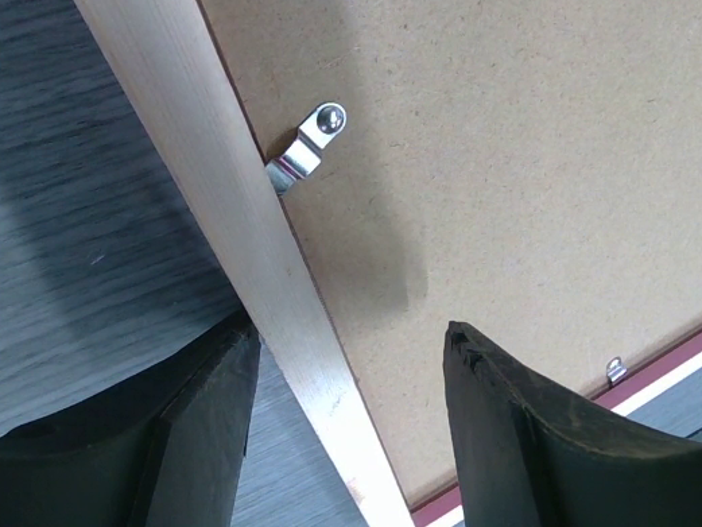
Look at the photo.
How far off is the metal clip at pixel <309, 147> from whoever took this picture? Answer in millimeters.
Looking through the camera, the metal clip at pixel <309, 147> is about 124 mm away.

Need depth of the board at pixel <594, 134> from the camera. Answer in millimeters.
The distance between the lens and the board at pixel <594, 134> is 162 mm.

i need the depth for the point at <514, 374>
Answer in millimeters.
In this image, the depth of the point at <514, 374> is roughly 102 mm.

